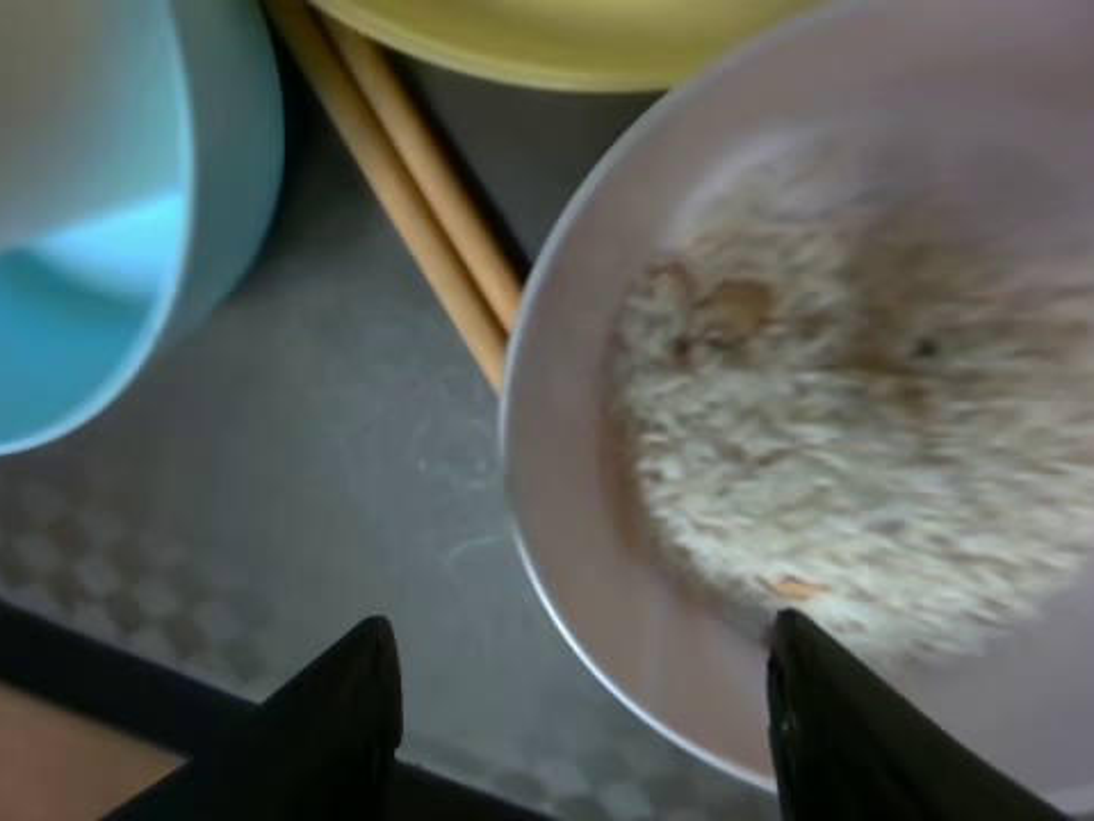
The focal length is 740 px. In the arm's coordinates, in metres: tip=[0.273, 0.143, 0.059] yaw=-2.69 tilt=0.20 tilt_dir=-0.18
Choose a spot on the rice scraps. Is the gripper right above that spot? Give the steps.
Rice scraps: at (885, 423)
Spot straight below the gripper: (620, 480)
Error right in the picture: about 0.052 m
Error up in the picture: about 0.015 m
Picture right, in the arm's axes = (cos(yaw), sin(yaw)) = (cos(-2.69), sin(-2.69)) = (-0.900, -0.436)
Picture up, in the arm's axes = (-sin(yaw), cos(yaw)) = (0.436, -0.900)
Move = error right * picture right + error up * picture up = 0.052 * (-0.900, -0.436) + 0.015 * (0.436, -0.900) = (-0.040, -0.036) m
Target = tip + move = (0.273, 0.143) + (-0.040, -0.036) = (0.233, 0.107) m
Distance to move = sqrt((-0.040)^2 + (-0.036)^2) = 0.054 m
Lined up (within 0.02 m)? 0.054 >= 0.02, so no
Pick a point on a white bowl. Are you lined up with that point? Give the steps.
White bowl: at (575, 548)
Spot straight below the gripper: (620, 480)
Error right in the picture: about -0.008 m
Error up in the picture: about -0.012 m
Picture right, in the arm's axes = (cos(yaw), sin(yaw)) = (cos(-2.69), sin(-2.69)) = (-0.900, -0.436)
Picture up, in the arm's axes = (-sin(yaw), cos(yaw)) = (0.436, -0.900)
Move = error right * picture right + error up * picture up = -0.008 * (-0.900, -0.436) + (-0.012) * (0.436, -0.900) = (0.002, 0.014) m
Target = tip + move = (0.273, 0.143) + (0.002, 0.014) = (0.275, 0.157) m
Distance to move = sqrt(0.002^2 + 0.014^2) = 0.014 m
Lined up (within 0.02 m)? 0.014 < 0.02, so yes
